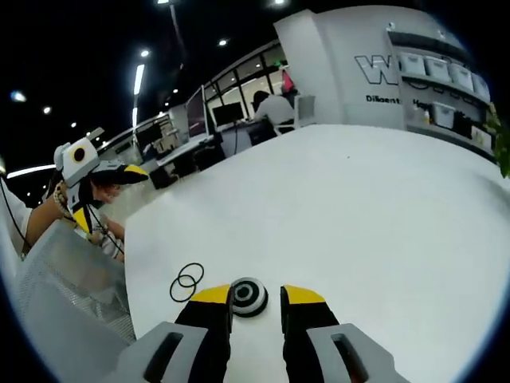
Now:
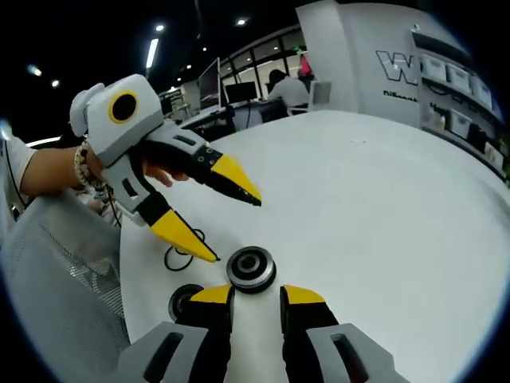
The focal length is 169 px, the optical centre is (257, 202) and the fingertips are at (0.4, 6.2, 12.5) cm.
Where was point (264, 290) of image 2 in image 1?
[258, 314]
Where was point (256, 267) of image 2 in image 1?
[249, 296]
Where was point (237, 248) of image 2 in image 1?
[234, 279]
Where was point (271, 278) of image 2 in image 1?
[264, 303]
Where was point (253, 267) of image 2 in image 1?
[247, 296]
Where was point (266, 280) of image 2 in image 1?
[260, 305]
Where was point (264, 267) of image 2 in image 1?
[257, 295]
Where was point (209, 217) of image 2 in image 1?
[206, 248]
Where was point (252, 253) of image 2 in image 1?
[246, 283]
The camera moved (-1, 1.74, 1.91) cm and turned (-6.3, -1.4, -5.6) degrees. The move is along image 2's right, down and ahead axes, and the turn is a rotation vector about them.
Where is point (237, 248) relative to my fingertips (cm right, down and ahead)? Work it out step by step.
Match in image 1: (234, 279)
Lens distortion: small
Corrected for the turn = (234, 279) rotated by (6.3, 1.4, 5.6) degrees = (233, 255)
Shift in y = 255 − 248 = 7 px, too small to triangulate
Estimated depth ≈ 18.0 cm
Right of the camera = (x − centre x) × depth / focal length = (237 − 257) × 18.0 / 169 = -2.1 cm
Down from the camera = (y − centre y) × depth / focal length = (248 − 202) × 18.0 / 169 = 4.9 cm
From the fingertips = (right, down, depth) − fingertips = (-2.1, 4.9, 18.0) − (0.4, 6.2, 12.5) = (-2.5, -1.3, 5.5) cm
Between the fingers? no
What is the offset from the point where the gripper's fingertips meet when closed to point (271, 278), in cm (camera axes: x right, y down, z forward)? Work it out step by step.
Match in image 1: (264, 303)
Lens distortion: too large to triangulate
Estimated depth ≈ 13.2 cm
Right of the camera ≈ 1.2 cm
Down from the camera ≈ 6.4 cm
From the fingertips = (right, down, depth) − fingertips = (1.2, 6.4, 13.2) − (0.4, 6.2, 12.5) = (0.8, 0.2, 0.7) cm
Between the fingers? maybe
